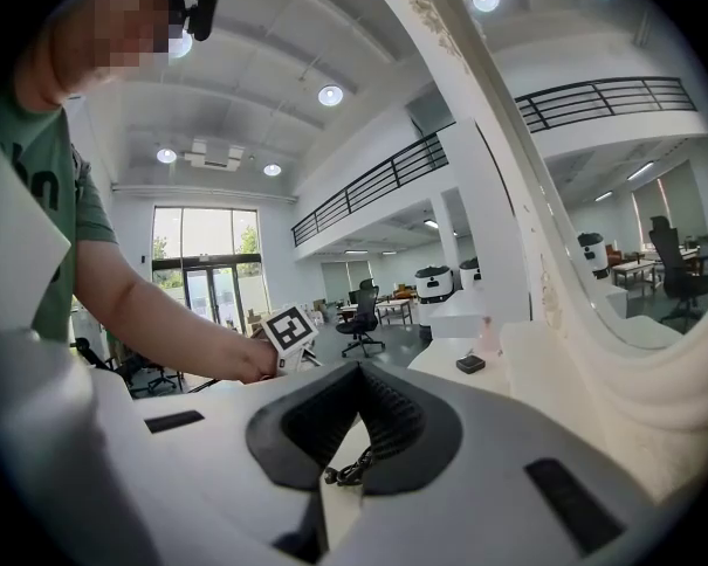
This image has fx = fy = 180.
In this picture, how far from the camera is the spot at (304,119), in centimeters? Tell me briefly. Seen from the camera, the spot at (304,119) lies at a depth of 384 cm.
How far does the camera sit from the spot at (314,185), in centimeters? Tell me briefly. Measured from the camera, the spot at (314,185) is 528 cm away.
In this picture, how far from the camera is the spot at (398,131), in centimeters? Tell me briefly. The estimated depth of the spot at (398,131) from the camera is 319 cm.
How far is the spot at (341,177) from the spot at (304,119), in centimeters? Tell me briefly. Straight-line distance, the spot at (341,177) to the spot at (304,119): 208 cm.
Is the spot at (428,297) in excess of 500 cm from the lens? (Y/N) N
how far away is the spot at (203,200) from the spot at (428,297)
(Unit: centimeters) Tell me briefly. The real-world distance between the spot at (428,297) and the spot at (203,200) is approximately 673 cm.
